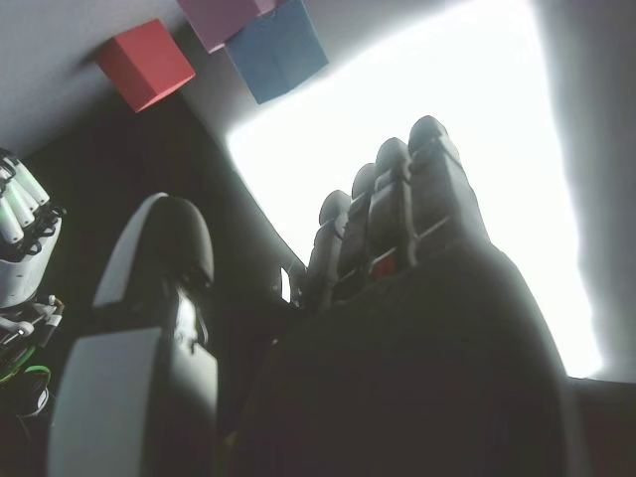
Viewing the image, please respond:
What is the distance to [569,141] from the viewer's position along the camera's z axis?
39.1 centimetres

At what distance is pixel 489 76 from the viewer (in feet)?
1.276

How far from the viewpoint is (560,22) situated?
1.065ft

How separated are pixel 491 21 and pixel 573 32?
8.3 cm

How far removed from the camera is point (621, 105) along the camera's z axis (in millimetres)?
344

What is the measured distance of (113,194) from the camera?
2.375ft

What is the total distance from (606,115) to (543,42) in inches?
4.26

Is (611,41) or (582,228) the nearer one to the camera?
(611,41)

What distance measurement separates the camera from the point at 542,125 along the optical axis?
395mm

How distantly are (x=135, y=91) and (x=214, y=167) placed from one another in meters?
0.412

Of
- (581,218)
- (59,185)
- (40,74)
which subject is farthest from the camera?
(59,185)

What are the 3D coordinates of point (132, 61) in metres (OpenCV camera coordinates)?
(-0.209, -0.194, 0.325)

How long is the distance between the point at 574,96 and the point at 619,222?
179mm

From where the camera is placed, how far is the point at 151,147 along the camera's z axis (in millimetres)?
730

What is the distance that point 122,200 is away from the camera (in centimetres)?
72.9

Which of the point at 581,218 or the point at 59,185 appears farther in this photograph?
the point at 59,185

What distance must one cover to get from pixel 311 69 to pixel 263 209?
57.0 cm

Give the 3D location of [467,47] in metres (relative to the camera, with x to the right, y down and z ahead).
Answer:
(0.149, -0.242, 0.381)

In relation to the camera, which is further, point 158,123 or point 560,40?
point 158,123

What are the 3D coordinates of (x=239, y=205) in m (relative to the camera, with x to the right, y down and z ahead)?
(-0.238, -0.116, 0.779)

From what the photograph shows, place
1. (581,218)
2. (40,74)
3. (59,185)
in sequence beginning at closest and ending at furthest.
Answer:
(40,74), (581,218), (59,185)

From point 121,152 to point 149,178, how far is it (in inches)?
3.05

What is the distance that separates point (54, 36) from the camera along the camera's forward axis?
0.228 m
